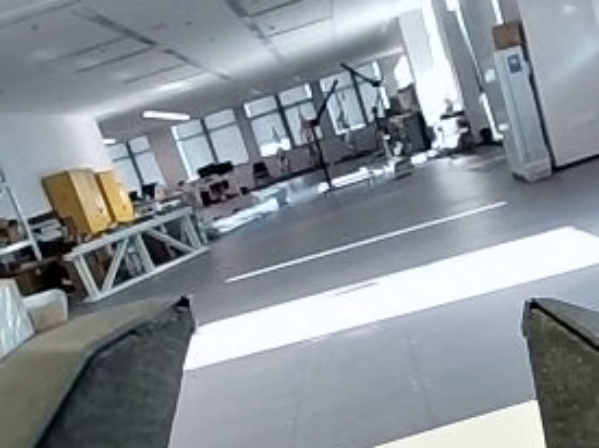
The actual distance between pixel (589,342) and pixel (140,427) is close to 5.5 cm.
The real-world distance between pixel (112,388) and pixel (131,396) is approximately 0.5 cm.
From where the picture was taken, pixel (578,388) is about 7.6 cm away.
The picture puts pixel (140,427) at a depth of 8.2 cm.
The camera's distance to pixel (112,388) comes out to 7.5 cm.
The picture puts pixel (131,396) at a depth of 7.9 cm.
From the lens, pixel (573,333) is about 7.8 cm away.
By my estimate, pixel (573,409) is 7.8 cm from the camera.
